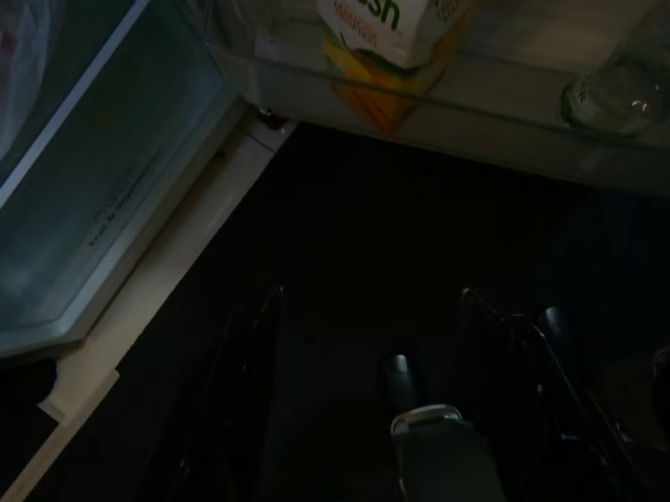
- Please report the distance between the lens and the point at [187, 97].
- 21.6 in
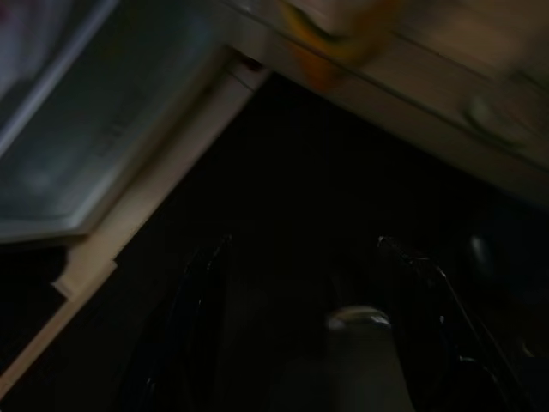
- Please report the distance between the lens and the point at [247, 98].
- 25.4 in
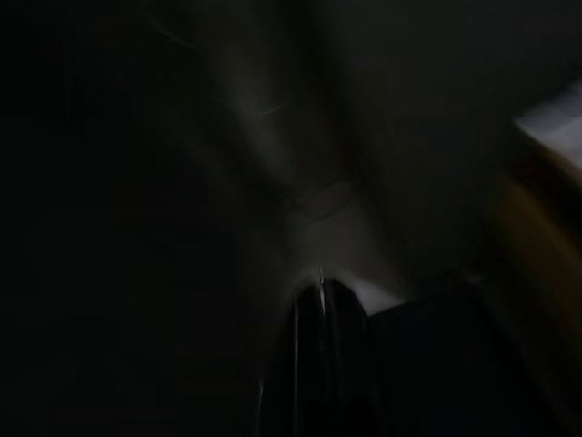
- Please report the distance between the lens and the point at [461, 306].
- 38.0 in
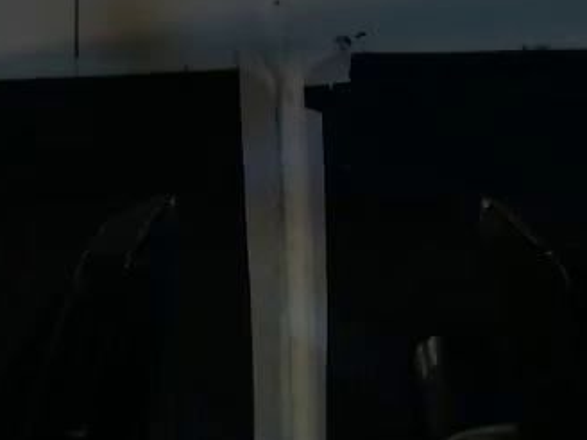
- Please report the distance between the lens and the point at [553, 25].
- 23.8 in
